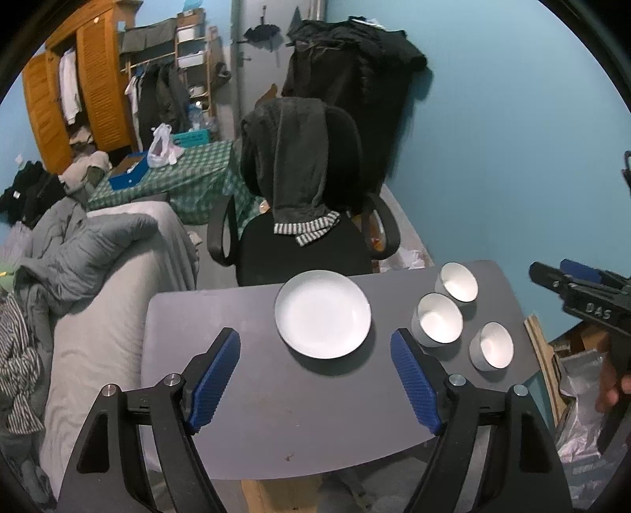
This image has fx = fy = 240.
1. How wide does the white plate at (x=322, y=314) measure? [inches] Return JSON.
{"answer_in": 6.8}
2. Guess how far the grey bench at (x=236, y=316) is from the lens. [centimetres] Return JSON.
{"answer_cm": 44.2}
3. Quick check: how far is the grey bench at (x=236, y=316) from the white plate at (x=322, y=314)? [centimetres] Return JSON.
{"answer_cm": 16.5}
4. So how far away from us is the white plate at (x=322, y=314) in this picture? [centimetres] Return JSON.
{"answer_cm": 45.3}
